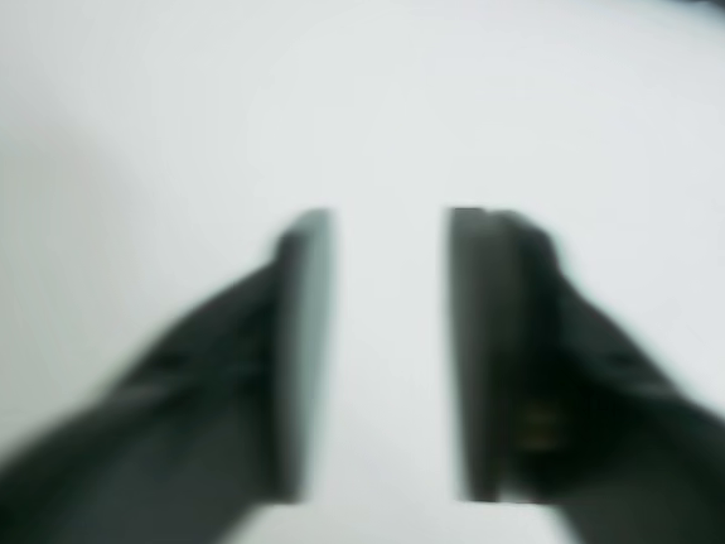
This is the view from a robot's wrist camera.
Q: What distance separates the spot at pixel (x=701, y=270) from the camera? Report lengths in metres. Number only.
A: 0.262
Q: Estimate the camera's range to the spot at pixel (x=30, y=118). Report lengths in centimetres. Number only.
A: 27.3
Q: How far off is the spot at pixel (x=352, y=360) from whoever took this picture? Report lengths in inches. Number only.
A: 9.9
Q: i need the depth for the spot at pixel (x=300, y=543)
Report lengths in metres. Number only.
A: 0.234
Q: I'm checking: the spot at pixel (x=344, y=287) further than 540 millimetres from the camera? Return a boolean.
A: False
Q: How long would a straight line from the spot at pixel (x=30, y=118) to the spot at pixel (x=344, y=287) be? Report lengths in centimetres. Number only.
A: 13.7
